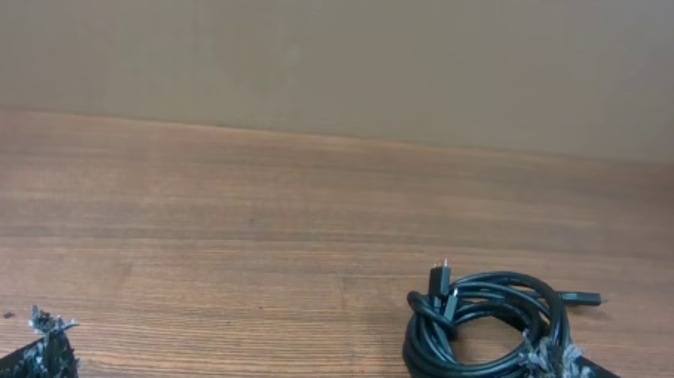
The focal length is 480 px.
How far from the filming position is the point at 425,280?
0.396 metres

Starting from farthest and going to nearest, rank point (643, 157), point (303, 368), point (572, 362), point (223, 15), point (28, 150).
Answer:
point (643, 157) → point (223, 15) → point (28, 150) → point (303, 368) → point (572, 362)

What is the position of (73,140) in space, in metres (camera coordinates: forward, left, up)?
(0.514, 0.290, 0.054)

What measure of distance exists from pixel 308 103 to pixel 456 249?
271mm

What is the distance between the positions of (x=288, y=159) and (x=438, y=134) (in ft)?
0.709

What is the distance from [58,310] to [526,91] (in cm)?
57.2

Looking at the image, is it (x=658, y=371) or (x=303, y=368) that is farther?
(x=658, y=371)

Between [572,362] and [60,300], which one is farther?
[60,300]

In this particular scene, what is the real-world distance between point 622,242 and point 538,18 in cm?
27.4

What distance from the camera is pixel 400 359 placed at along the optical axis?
32.1 cm

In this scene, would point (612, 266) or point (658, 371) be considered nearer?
point (658, 371)

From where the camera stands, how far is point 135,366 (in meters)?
0.282

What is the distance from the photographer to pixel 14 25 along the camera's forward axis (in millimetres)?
518

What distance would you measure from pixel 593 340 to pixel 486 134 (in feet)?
1.127

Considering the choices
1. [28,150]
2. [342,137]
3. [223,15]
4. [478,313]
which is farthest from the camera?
[342,137]

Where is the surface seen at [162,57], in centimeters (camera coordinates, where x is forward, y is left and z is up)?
(55.4, 20.4, 15.4)

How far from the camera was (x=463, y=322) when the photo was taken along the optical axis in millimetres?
339

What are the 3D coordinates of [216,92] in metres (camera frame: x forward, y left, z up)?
(0.583, 0.148, 0.118)

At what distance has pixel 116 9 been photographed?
1.713 ft

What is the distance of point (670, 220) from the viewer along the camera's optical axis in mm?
556

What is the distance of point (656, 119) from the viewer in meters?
0.672

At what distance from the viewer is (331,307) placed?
1.161 ft

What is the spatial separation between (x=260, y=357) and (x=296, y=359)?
23 mm
